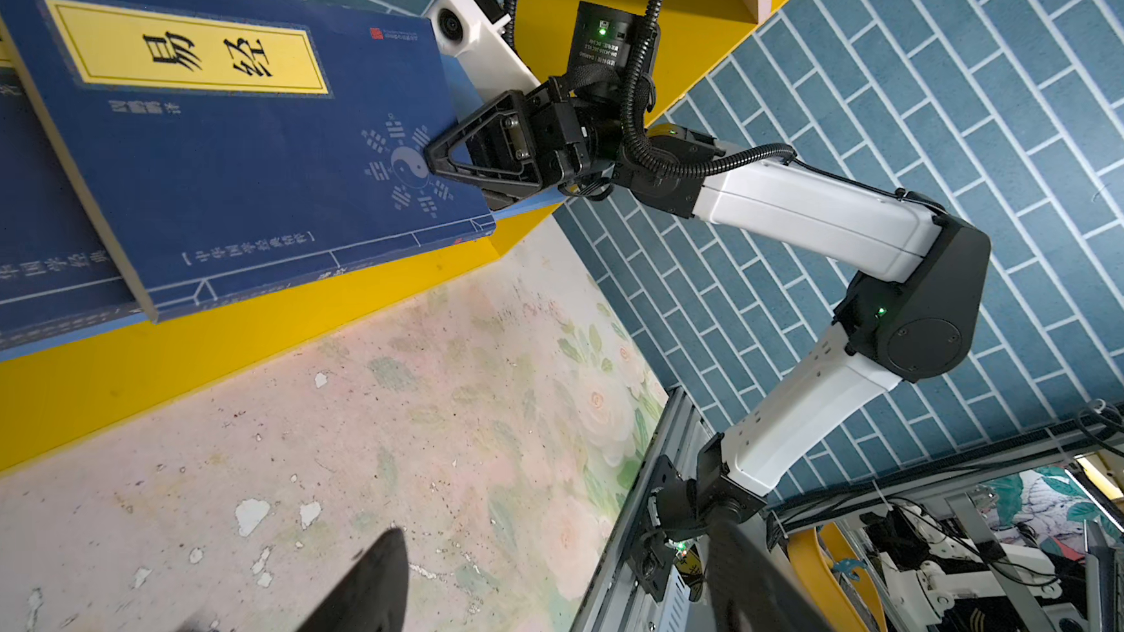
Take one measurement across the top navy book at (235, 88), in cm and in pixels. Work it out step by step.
Physical size ≈ 18.2 cm
Edge pixels: (50, 137), (434, 37)
Apparent size = √((434 − 50)² + (137 − 37)²) = 397 px
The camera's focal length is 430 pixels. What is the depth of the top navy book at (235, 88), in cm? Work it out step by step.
Depth = focal length × physical size / apparent size = 430 × 18.2 / 397 = 19.7 cm
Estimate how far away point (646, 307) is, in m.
0.860
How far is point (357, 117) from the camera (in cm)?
22.6
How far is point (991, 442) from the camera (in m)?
0.673
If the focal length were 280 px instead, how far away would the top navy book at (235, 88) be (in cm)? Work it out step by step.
Depth = focal length × physical size / apparent size = 280 × 18.2 / 397 = 12.8 cm
